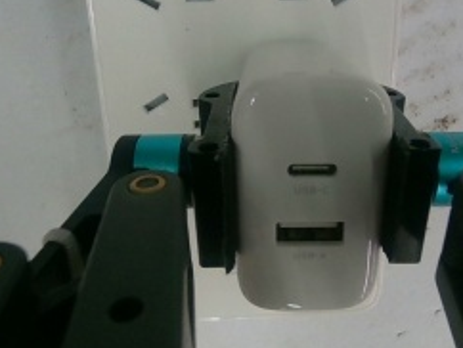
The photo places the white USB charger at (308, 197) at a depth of 9.0 cm.
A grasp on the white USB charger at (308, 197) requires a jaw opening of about 3.1 cm.
